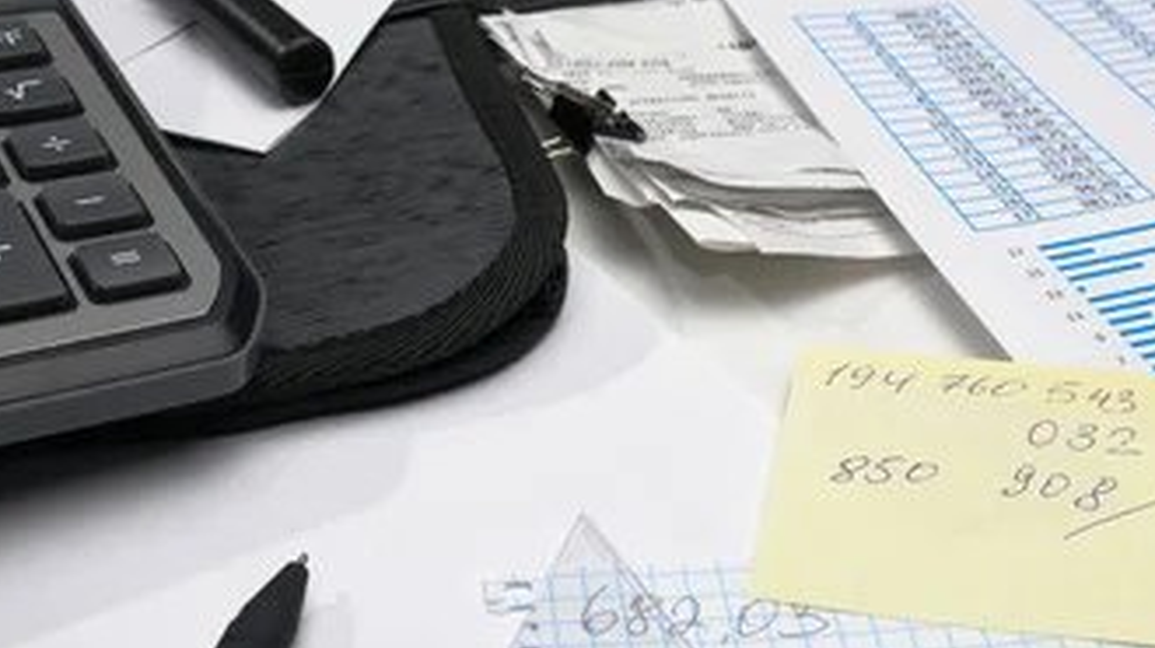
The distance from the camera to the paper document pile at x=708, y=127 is 0.46 meters.
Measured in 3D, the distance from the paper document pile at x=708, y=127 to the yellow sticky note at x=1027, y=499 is 0.11 meters.
